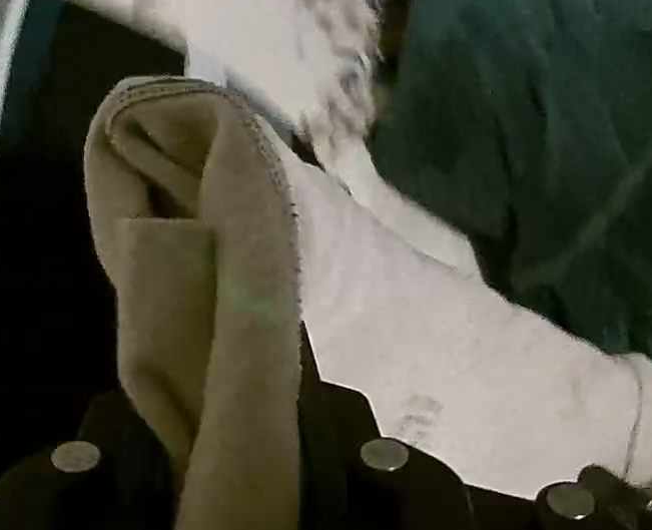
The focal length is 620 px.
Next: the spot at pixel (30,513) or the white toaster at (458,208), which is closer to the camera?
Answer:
Not found
Less than 24 centimetres between the lens and the teal garment at (597,116)? Write 1 for yes and 0 for no.
Answer:
0
